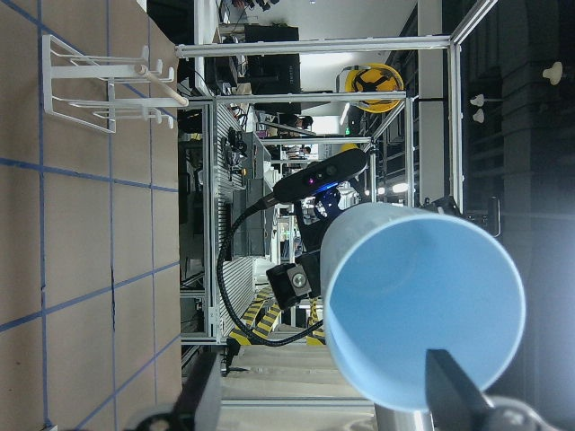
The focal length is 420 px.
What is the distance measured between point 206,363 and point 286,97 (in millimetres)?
1898

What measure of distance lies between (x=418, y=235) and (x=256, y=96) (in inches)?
70.36

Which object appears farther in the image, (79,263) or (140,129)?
(140,129)

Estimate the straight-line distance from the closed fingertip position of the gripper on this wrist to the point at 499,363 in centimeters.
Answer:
11.8

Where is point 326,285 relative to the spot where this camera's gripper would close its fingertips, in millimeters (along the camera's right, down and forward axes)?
(6, -22, 54)

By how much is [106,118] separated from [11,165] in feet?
0.989

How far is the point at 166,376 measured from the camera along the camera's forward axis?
4.180 ft

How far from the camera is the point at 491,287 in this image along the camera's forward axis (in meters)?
0.234

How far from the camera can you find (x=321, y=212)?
0.426m

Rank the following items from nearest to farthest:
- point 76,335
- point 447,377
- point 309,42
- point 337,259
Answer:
point 447,377
point 337,259
point 76,335
point 309,42

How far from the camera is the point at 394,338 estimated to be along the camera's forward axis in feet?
0.866

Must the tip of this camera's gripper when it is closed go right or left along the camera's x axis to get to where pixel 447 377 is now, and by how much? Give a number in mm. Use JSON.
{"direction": "right", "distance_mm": 42}

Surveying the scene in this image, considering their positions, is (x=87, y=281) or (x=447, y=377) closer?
(x=447, y=377)

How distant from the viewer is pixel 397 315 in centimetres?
28.1

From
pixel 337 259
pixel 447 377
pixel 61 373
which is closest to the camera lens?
pixel 447 377

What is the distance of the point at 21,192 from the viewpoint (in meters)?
0.637

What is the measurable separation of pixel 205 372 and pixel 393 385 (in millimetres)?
120

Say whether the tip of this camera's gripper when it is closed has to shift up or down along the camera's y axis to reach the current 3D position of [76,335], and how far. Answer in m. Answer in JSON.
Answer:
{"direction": "down", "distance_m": 0.167}

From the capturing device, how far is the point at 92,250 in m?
0.846

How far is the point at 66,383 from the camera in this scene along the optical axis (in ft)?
2.479

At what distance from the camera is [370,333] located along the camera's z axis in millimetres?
268

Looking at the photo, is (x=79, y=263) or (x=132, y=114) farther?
(x=132, y=114)

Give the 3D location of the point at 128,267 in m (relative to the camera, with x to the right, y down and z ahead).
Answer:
(-0.393, 0.122, 1.015)

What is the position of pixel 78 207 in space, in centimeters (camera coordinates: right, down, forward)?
(-40.5, -1.8, 79.7)

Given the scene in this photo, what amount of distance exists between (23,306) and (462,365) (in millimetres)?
695

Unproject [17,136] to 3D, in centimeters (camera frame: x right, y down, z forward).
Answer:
(-41.3, -12.3, 62.9)

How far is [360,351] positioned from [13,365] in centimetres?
60.2
